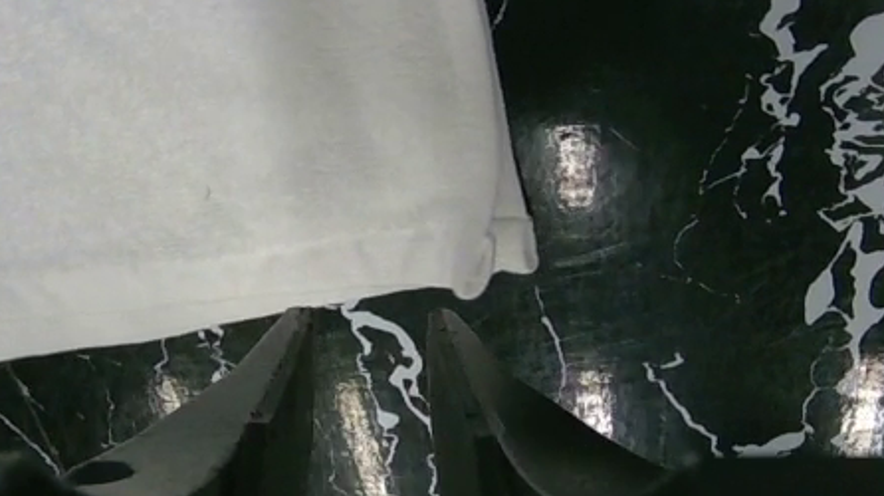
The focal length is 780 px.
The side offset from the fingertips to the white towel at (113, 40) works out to 6 cm left.
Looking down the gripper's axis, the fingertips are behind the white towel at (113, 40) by 8 cm.
